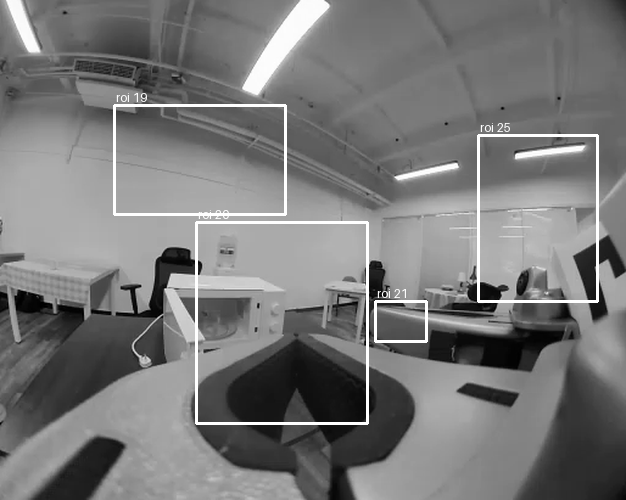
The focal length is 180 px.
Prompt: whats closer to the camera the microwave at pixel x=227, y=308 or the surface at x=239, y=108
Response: microwave at pixel x=227, y=308

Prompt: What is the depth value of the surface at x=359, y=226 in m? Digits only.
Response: 4.62

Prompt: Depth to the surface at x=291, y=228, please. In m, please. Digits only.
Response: 3.33

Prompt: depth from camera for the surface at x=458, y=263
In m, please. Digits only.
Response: 3.43

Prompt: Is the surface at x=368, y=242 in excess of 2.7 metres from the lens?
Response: Yes

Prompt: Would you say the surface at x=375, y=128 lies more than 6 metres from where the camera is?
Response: No

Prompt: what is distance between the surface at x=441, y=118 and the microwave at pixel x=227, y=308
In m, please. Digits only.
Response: 4.24

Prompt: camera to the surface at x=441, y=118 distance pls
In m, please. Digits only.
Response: 2.58

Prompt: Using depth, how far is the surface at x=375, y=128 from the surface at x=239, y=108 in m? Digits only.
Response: 2.60

